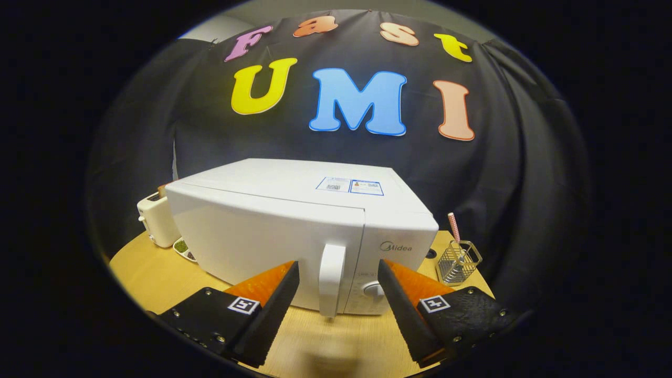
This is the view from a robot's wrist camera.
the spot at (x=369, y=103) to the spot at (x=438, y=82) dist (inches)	12.1
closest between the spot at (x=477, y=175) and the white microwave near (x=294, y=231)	white microwave near (x=294, y=231)
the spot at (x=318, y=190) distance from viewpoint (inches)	7.8
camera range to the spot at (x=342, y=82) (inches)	19.1
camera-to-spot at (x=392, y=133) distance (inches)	20.9
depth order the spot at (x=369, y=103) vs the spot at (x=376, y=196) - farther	spot at (x=369, y=103)
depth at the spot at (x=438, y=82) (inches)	16.9
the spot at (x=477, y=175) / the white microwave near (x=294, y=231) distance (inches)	26.4
